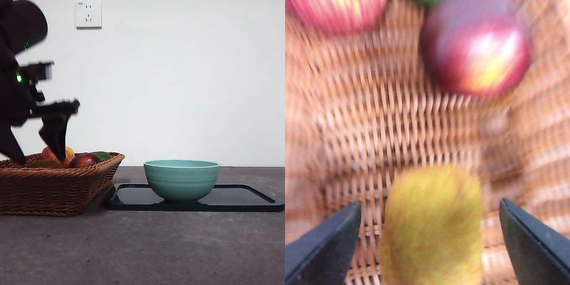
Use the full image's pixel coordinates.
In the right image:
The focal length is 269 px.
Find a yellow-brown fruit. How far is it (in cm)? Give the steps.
Location: (433, 225)
Edge pixels: (383, 224), (481, 224)
Size in the image = 481 − 383 = 98 px
Actual size ≈ 4.9 cm
Depth = focal length × actual size ÷ size in the image = 269 × 4.9 ÷ 98 = 13.5 cm
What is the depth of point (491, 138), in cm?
18.9
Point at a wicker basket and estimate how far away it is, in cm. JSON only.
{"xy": [356, 131], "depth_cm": 18.2}
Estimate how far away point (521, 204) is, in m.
0.181
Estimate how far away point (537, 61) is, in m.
0.168
